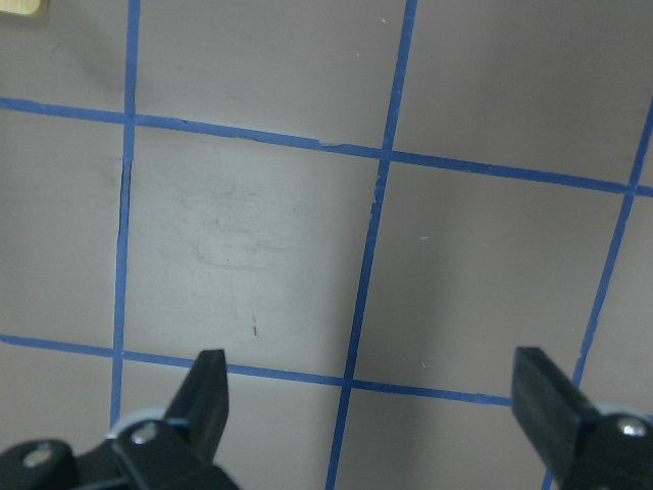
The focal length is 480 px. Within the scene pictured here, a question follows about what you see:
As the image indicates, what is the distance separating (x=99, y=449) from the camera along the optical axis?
0.102 meters

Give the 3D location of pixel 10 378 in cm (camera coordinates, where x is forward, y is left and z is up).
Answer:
(49.5, 33.8, -14.0)

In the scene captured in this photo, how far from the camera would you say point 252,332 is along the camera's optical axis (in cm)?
48.6

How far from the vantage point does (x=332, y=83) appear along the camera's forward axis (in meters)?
0.431

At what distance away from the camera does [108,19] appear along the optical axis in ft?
1.369

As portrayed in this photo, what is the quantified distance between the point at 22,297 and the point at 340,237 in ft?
1.057

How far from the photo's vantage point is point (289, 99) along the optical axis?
0.434 m

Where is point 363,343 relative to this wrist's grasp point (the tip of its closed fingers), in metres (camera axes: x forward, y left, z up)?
(0.330, -0.018, -0.064)

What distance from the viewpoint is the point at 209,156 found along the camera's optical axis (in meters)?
0.445

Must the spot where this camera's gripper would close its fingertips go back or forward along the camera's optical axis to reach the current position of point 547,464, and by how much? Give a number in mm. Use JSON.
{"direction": "back", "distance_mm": 38}

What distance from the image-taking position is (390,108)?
436 mm

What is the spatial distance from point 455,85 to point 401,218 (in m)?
0.131

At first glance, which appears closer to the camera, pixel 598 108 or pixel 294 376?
pixel 598 108

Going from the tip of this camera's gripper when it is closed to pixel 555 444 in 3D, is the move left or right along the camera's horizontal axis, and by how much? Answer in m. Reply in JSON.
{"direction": "right", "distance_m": 0.042}

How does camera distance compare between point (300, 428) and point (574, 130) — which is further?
point (300, 428)

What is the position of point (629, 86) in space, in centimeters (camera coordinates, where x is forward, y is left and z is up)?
(43.3, -26.8, 14.3)

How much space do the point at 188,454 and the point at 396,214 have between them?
0.386 m

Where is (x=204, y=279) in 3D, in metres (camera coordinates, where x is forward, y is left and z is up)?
(0.472, 0.129, -0.035)

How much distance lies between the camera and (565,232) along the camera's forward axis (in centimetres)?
46.4

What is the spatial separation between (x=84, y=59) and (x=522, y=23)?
0.391 metres

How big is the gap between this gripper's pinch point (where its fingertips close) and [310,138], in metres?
0.316

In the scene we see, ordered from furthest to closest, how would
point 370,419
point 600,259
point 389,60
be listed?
point 370,419 > point 600,259 > point 389,60

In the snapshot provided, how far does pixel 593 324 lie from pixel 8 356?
0.601 m

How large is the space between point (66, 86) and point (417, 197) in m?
0.337

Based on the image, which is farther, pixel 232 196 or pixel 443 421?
pixel 443 421

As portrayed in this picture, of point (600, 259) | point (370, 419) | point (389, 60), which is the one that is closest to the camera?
point (389, 60)

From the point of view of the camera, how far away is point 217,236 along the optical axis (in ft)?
1.517
